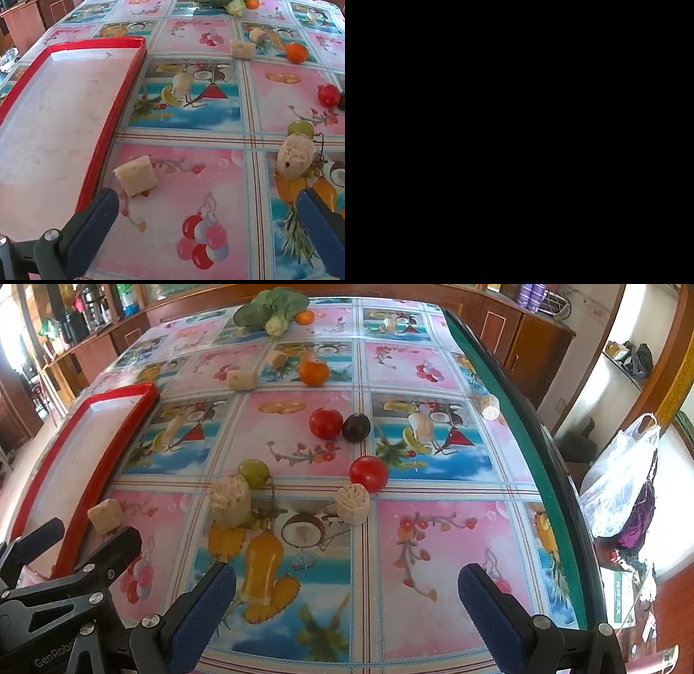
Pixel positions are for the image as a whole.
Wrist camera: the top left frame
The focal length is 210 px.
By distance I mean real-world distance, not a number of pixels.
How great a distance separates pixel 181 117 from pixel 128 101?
7.0cm

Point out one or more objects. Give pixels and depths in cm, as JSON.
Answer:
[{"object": "pale chunk", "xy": [296, 156], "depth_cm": 15.8}, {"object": "green fruit", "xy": [301, 127], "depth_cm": 18.1}]

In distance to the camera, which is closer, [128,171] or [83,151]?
[128,171]

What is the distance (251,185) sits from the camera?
17.4 centimetres

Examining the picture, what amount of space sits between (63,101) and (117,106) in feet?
0.346

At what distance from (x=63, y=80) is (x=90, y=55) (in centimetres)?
6.2

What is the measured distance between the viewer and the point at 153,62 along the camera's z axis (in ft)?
0.945

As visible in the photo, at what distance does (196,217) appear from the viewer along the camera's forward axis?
0.540ft

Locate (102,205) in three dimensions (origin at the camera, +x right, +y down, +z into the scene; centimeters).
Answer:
(-3.5, 3.2, 9.8)

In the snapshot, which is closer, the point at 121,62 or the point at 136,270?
the point at 136,270

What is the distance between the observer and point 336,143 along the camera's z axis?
184mm

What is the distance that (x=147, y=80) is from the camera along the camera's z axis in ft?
0.874

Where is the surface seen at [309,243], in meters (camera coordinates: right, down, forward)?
(0.108, 0.088, 0.135)

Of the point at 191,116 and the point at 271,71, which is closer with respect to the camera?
the point at 191,116

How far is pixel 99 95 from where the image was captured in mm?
255

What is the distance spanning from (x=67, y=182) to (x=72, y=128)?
67mm

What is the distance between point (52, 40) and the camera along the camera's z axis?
377 mm

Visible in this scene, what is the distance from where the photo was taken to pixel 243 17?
1.203ft
